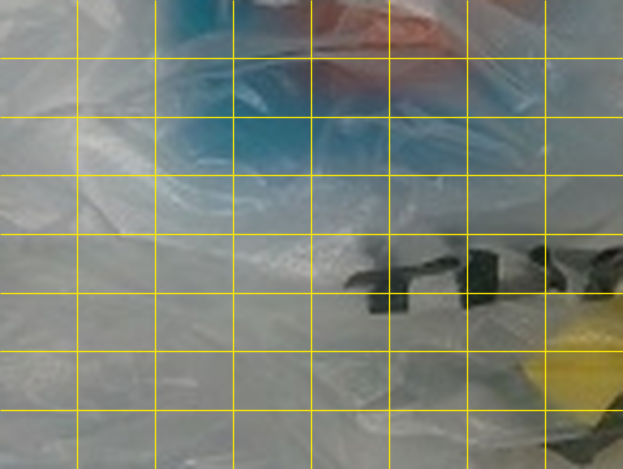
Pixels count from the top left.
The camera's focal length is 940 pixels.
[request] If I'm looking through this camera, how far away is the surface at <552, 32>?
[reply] About 6 in.
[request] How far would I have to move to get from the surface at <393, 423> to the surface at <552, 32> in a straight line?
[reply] About 3 in.
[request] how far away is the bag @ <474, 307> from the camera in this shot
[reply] About 6 in.
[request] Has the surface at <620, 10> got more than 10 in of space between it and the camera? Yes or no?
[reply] No.
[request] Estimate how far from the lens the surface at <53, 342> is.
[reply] About 7 in.
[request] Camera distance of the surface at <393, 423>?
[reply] About 6 in.
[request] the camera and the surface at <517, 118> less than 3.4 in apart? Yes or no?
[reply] No.
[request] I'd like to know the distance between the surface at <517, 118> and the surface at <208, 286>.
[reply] About 2 in.
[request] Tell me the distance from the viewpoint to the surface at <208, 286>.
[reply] About 6 in.
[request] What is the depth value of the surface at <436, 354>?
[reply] About 6 in.
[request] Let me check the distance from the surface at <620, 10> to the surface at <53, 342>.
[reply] About 5 in.
